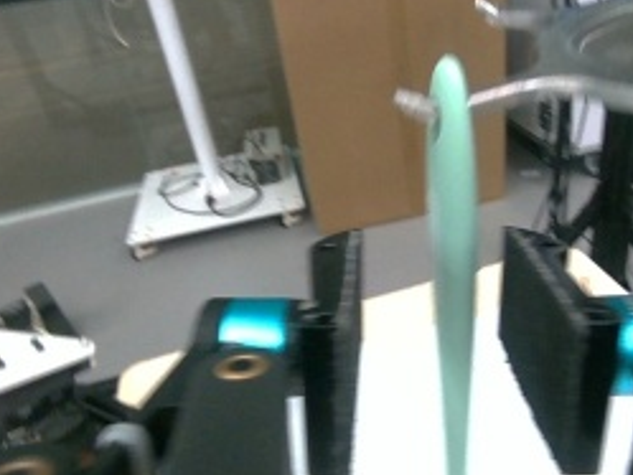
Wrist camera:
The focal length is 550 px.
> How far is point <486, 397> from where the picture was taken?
51.1 centimeters or so.
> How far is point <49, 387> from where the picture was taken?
35.2 centimeters or so.
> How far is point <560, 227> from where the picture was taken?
131.3 centimeters or so.
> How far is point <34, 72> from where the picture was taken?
239.7 centimeters or so.
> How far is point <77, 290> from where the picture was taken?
206.8 centimeters or so.
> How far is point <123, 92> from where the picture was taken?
249.0 centimeters or so.
